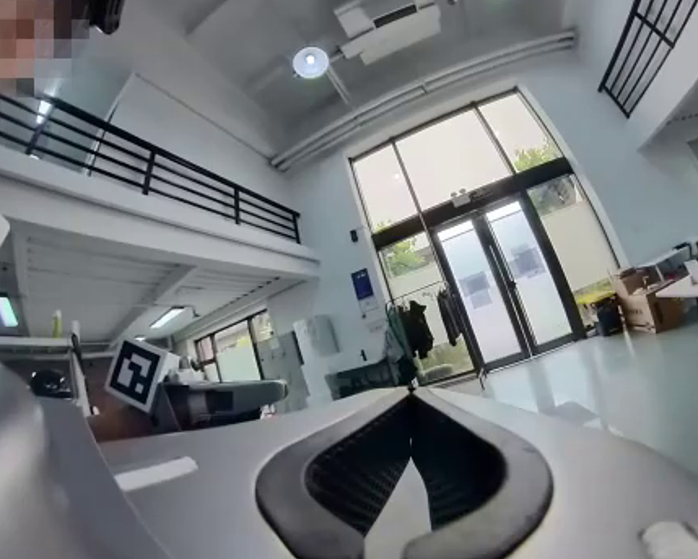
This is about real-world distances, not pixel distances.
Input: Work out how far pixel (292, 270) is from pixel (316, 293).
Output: 2.2 ft
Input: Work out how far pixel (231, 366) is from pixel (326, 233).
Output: 12.9 ft
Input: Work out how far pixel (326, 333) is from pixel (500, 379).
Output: 8.7 ft
